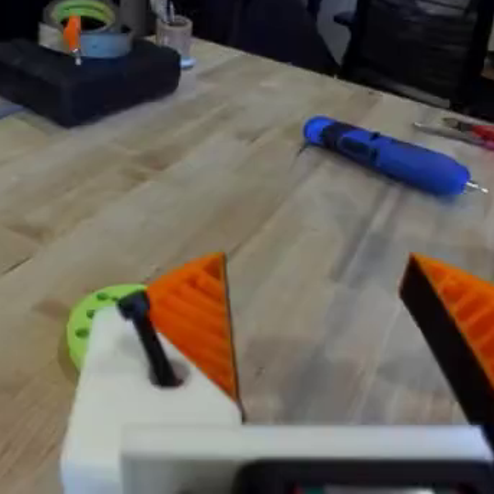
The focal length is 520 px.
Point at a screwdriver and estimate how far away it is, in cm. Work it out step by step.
Pixel: (383, 154)
Edge pixels: (304, 124), (478, 189)
Apparent size = √((478 − 304)² + (189 − 124)²) = 186 px
Real size ≈ 23.1 cm
Depth = focal length × real size / apparent size = 520 × 23.1 / 186 = 64.6 cm
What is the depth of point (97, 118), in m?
0.684
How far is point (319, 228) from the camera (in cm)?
53.6
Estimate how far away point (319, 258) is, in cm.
49.0
